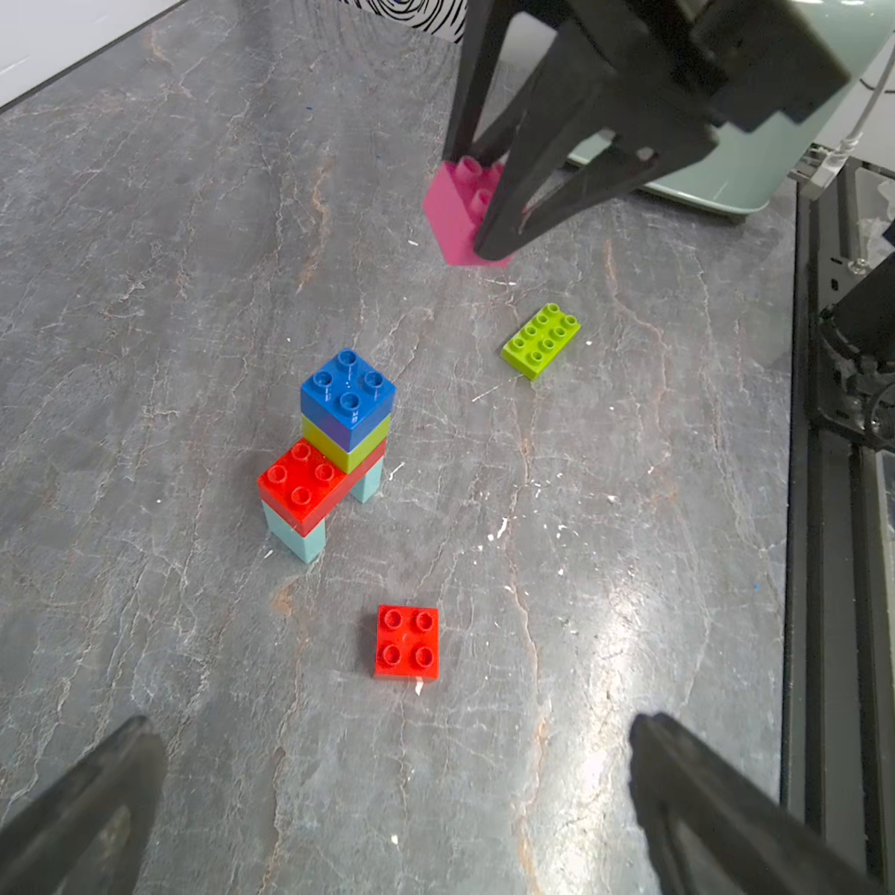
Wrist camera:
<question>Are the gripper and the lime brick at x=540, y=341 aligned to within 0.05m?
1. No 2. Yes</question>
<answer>1.</answer>
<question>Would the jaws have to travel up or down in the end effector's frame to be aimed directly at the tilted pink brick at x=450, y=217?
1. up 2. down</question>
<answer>1.</answer>
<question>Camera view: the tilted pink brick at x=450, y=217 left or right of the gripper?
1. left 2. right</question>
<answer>2.</answer>
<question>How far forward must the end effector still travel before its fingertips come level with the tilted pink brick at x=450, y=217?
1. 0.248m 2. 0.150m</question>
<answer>2.</answer>
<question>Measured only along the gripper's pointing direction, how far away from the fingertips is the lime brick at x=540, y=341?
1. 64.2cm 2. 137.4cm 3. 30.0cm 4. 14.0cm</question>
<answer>3.</answer>
